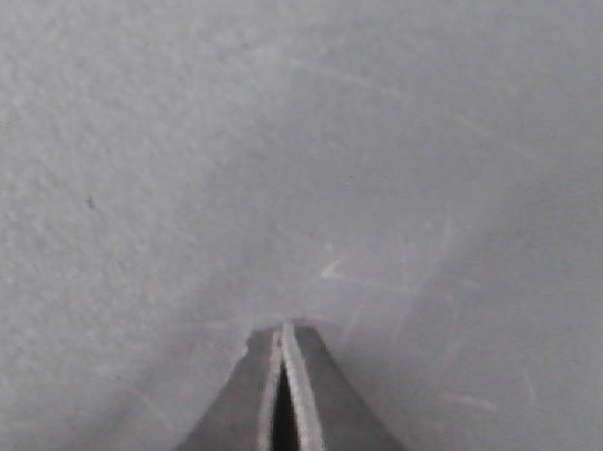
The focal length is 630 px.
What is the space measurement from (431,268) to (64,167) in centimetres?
6.6

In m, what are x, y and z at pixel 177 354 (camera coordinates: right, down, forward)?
(-0.022, 0.023, 0.113)

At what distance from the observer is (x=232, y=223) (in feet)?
0.357

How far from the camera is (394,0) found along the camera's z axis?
0.104 metres

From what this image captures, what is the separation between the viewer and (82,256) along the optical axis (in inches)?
4.18

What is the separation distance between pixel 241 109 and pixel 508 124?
0.047 meters

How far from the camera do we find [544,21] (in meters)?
0.108

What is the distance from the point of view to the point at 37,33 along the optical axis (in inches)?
3.88

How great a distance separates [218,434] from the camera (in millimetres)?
79

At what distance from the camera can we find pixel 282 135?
0.106 metres

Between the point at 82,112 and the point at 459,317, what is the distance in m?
0.075

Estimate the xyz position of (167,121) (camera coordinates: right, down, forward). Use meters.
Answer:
(-0.022, -0.017, 0.103)

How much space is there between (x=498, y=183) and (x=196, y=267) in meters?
0.055

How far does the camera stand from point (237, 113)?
0.104 metres

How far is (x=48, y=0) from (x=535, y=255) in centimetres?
9.4

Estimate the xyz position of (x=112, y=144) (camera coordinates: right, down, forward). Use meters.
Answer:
(-0.031, -0.014, 0.103)

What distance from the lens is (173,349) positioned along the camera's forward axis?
4.45 inches

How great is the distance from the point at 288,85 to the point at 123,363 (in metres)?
0.057
